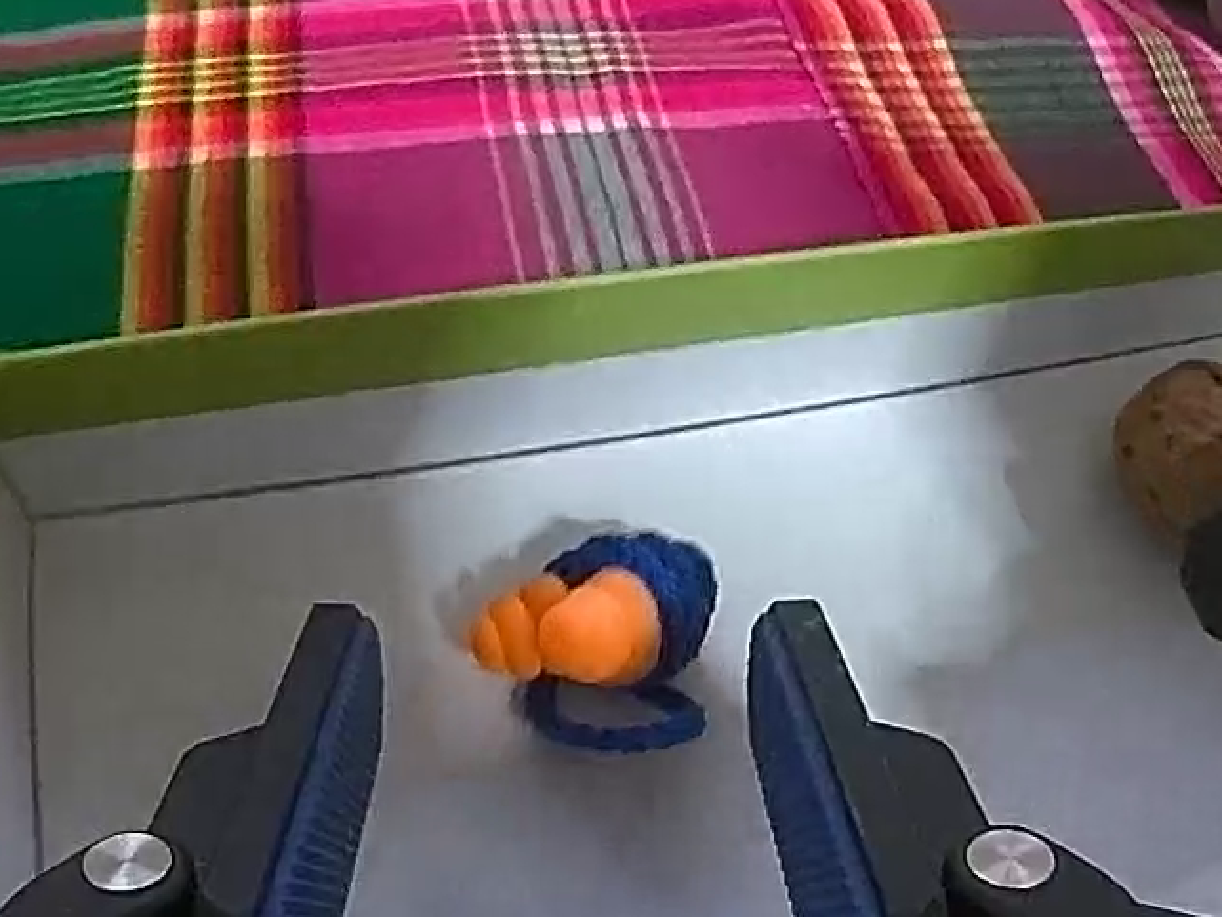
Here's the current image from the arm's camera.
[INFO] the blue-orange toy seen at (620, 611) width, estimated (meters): 0.027
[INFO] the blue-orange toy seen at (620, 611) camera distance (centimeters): 12.9
